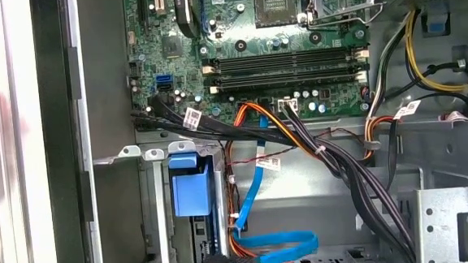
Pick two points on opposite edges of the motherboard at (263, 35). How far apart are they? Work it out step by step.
Real size: about 24.7 cm
Endpoints: (127, 35), (367, 35)
Size in the image = 367 - 127 = 240 px
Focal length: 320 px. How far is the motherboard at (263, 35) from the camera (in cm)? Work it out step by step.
Depth = focal length * real size / size in the image = 320 * 24.7 / 240 = 32.9 cm
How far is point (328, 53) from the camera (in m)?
0.320
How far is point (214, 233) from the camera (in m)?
0.217
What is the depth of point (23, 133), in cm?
38.8
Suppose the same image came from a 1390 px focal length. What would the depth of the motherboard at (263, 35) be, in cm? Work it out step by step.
Depth = focal length * real size / size in the image = 1390 * 24.7 / 240 = 143.1 cm
